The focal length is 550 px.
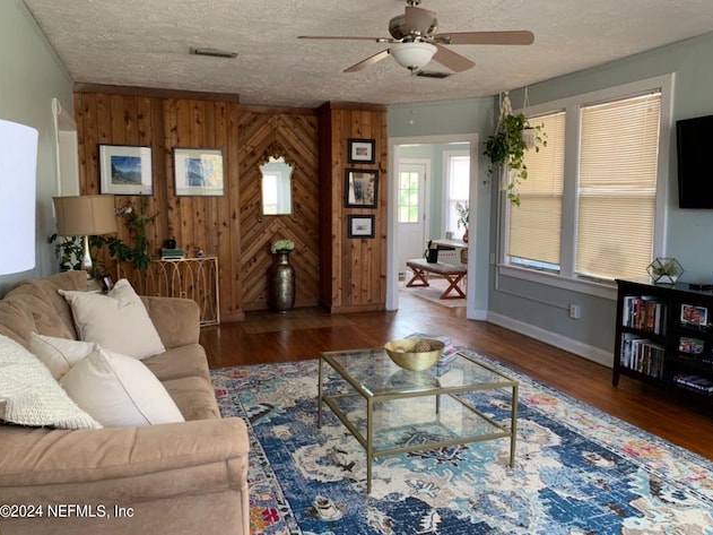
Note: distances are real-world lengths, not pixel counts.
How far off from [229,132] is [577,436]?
457 cm

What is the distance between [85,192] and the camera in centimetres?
557

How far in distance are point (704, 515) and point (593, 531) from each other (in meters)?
0.53

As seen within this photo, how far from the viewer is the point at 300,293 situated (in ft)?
23.2

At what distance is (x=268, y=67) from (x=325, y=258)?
2.70 meters

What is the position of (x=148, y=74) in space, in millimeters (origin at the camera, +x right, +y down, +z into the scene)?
(-1870, -1738, 4928)

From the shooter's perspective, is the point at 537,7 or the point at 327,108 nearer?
the point at 537,7

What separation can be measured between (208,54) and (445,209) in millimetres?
6446

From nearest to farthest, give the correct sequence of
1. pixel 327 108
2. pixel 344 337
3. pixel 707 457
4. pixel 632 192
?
pixel 707 457
pixel 632 192
pixel 344 337
pixel 327 108

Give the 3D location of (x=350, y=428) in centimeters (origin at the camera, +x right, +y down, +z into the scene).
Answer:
(-3, 79, 271)

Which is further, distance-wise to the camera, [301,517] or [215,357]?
[215,357]

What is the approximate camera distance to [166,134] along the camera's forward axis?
572 centimetres

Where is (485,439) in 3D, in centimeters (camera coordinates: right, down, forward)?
(63, 84, 267)

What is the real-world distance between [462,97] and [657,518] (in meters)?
4.71

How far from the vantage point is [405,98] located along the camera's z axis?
20.2 ft

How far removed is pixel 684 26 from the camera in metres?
3.51

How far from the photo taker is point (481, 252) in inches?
245

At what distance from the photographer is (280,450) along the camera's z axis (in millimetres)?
2945

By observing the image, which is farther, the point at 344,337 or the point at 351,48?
the point at 344,337

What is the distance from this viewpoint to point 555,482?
2612mm

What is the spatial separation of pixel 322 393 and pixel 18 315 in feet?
6.32

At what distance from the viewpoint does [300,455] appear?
2.89 m

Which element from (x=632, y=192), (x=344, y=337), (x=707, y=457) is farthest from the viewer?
(x=344, y=337)
